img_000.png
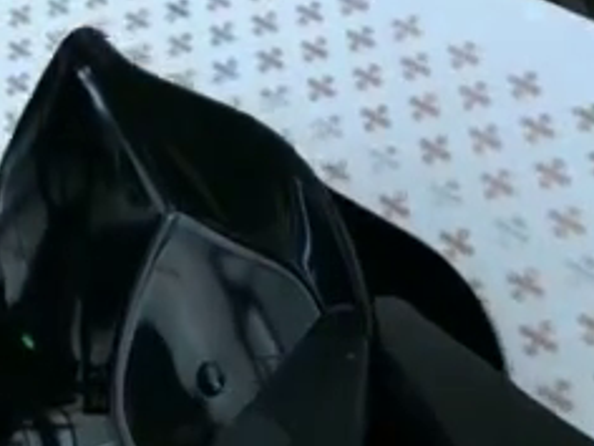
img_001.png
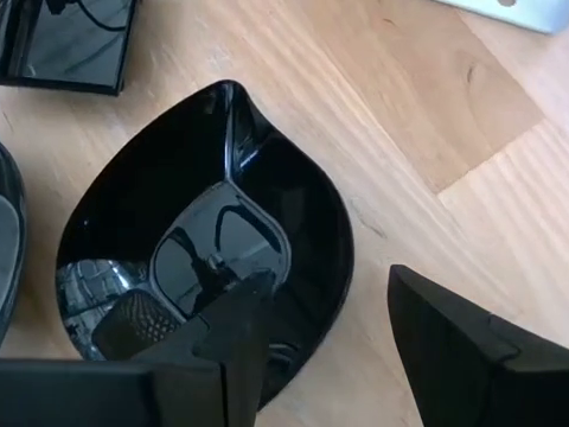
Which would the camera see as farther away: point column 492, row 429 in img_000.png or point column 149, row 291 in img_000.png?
point column 149, row 291 in img_000.png
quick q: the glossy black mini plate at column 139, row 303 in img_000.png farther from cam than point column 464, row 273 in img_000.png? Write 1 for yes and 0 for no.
0
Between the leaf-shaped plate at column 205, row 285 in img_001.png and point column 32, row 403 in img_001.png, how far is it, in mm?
89 millimeters
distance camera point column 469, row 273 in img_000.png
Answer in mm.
161 millimeters
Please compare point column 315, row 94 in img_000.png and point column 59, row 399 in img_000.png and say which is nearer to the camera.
point column 59, row 399 in img_000.png
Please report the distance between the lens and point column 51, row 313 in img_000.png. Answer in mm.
139 millimeters
